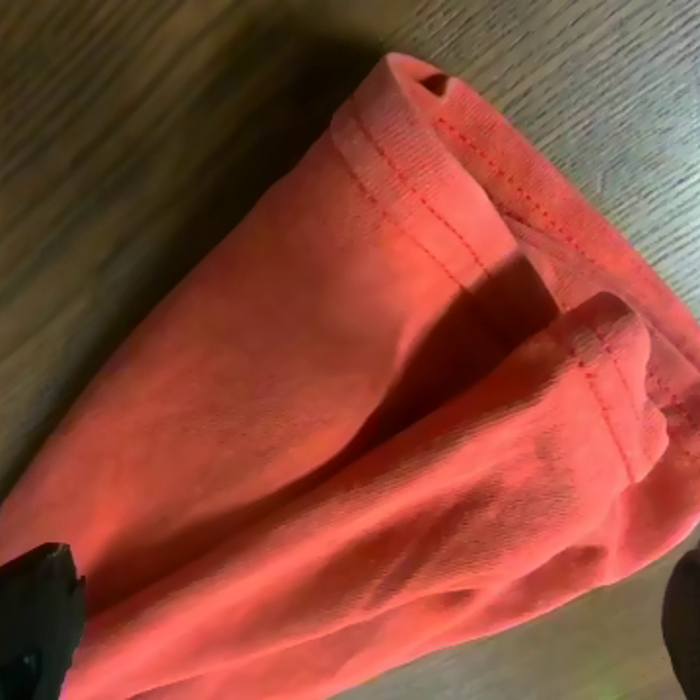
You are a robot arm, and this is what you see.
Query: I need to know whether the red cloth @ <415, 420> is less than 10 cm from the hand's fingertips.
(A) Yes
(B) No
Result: (A)
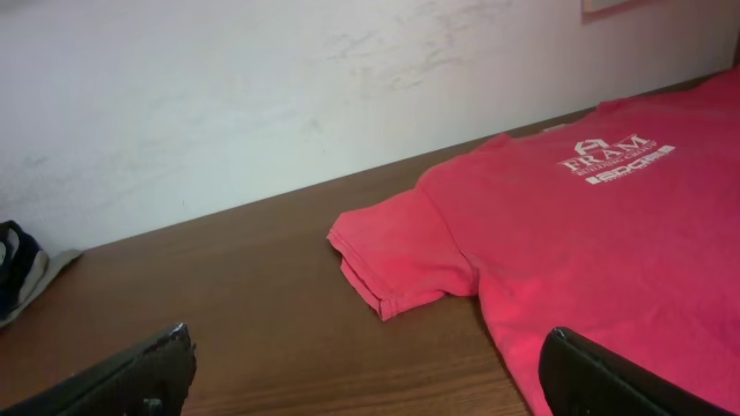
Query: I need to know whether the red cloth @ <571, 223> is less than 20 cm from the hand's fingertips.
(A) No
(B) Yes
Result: (A)
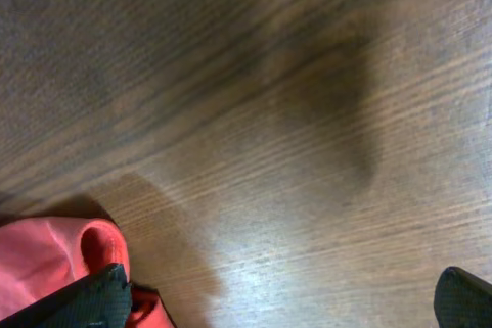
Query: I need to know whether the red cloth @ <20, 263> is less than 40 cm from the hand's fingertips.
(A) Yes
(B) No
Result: (A)
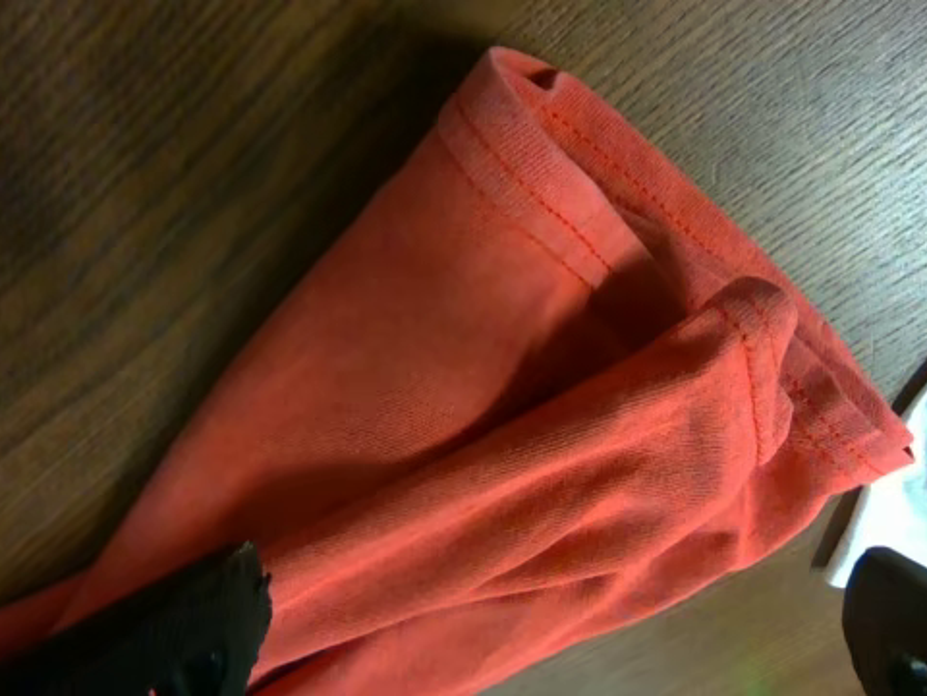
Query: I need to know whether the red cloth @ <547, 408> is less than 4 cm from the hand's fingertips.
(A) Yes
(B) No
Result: (B)
